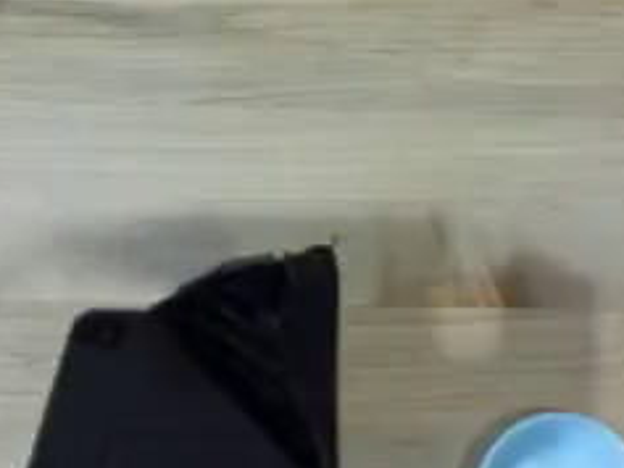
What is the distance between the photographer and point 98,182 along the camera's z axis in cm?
43.8

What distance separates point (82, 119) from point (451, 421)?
215 millimetres

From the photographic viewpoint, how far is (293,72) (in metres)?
0.449

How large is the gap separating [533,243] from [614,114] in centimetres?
7.5

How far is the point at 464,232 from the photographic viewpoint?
0.449m

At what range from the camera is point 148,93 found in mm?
443

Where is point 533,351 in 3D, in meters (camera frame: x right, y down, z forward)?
(0.084, 0.044, 0.362)

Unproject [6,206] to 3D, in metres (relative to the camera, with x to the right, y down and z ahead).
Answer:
(-0.137, -0.013, 0.435)

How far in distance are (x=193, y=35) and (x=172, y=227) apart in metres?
0.090

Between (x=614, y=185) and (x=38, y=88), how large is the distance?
0.274 meters

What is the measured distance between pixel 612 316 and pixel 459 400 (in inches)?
4.99

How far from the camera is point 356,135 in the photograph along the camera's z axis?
0.448m

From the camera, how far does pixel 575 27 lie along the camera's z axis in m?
0.460

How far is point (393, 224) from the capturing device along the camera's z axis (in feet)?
1.463

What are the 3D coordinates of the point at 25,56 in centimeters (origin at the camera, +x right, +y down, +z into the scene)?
(-13.1, -8.1, 44.0)

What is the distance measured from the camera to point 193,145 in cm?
44.3

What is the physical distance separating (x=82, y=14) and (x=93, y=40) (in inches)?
0.51

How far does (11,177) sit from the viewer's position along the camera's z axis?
1.429ft
